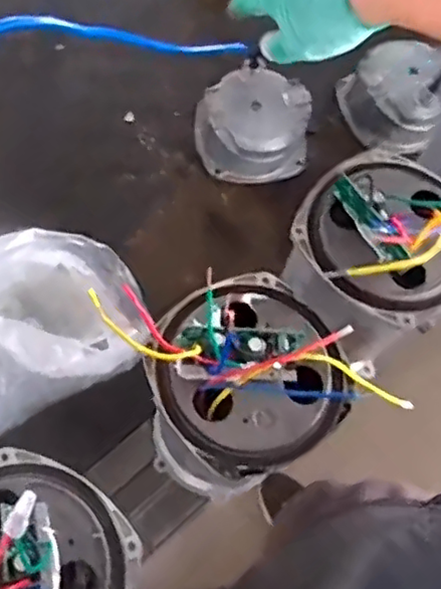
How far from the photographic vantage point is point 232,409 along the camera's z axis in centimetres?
42.9

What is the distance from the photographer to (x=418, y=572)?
365 mm

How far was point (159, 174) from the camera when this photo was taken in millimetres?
758

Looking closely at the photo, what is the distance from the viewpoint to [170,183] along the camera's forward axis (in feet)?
2.495

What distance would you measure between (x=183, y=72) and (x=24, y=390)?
0.460m

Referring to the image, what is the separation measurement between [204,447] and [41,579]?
12.9cm

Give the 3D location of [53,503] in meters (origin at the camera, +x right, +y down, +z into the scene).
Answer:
(-0.109, 0.135, 0.397)

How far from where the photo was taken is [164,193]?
0.757 metres

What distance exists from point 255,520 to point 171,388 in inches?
40.61

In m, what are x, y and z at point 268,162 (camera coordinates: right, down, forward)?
(0.056, -0.159, 0.760)

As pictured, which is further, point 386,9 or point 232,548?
point 232,548

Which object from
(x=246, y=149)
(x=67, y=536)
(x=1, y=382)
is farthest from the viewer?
(x=246, y=149)

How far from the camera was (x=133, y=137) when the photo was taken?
2.588 feet

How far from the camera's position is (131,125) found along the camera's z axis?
790 millimetres

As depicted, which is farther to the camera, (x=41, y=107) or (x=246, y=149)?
(x=41, y=107)

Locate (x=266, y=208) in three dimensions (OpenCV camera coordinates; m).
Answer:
(0.055, -0.105, 0.775)

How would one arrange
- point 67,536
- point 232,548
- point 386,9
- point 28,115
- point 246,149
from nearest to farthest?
point 67,536 < point 386,9 < point 246,149 < point 28,115 < point 232,548

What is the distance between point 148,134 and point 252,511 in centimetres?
90.4

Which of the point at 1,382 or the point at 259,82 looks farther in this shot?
the point at 259,82

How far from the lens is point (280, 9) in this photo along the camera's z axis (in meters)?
0.484

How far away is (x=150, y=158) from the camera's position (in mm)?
761

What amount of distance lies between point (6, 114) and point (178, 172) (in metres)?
0.260

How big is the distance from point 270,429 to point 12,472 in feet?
0.572
